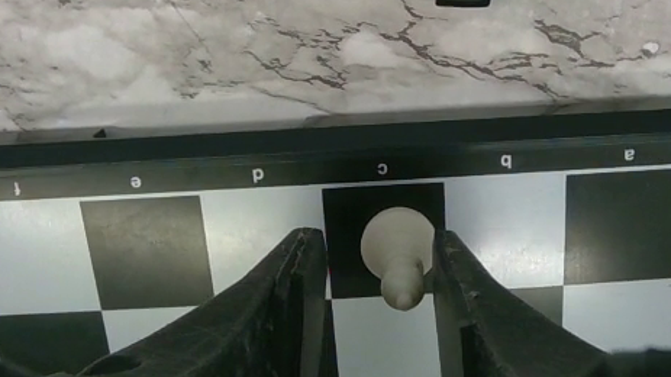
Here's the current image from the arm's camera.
Query: How far does the hand need to go straight ahead to be even with the board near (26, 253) (inches)?
Result: approx. 0.3 in
Query: distance from camera to the white pawn (inches)?
Result: approx. 6.2 in
Query: To grab the board, do I steer left or right?
Result: left
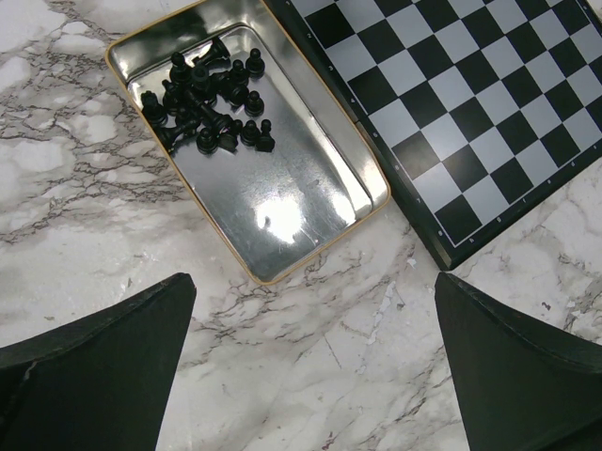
Query: How far does the hand need to go straight ahead to be even with the board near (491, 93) (inches)?
Result: approx. 9.4 in
Query: distance from camera to the silver tray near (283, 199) (inches)?
Result: approx. 12.6 in
Query: To grab the silver tray, do I steer left or right?
Result: left
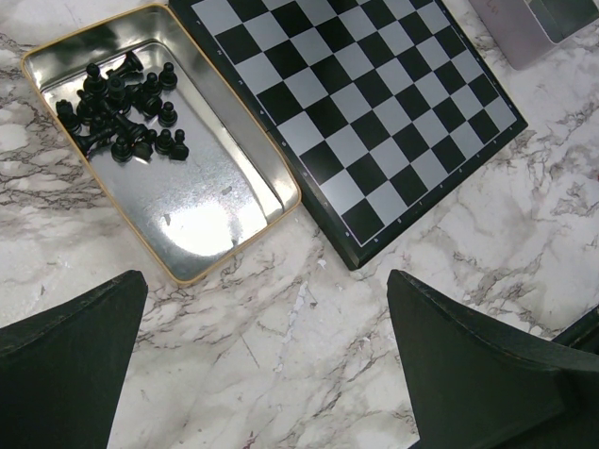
Query: How far does the hand need to go straight ahead to be even with the board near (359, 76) (inches)?
Result: approx. 11.1 in
Query: To grab the board, do I steer left or right?
Result: right
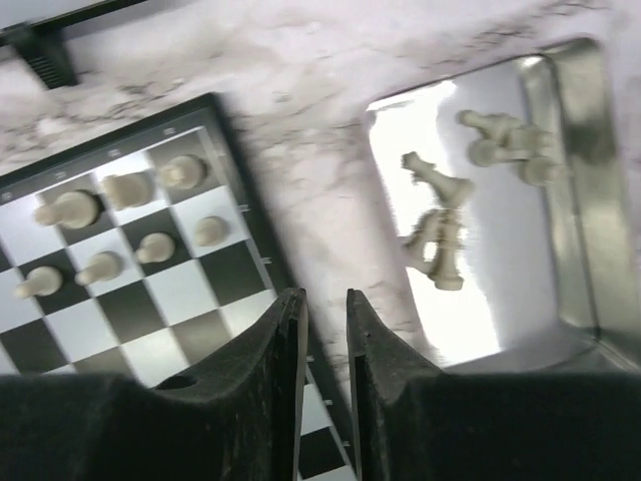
Query: How far does the hand need to go straight ahead to be even with the grey tray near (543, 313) (inches)?
Result: approx. 2.4 in
Query: To grab the grey tray, do I steer left or right?
Result: right
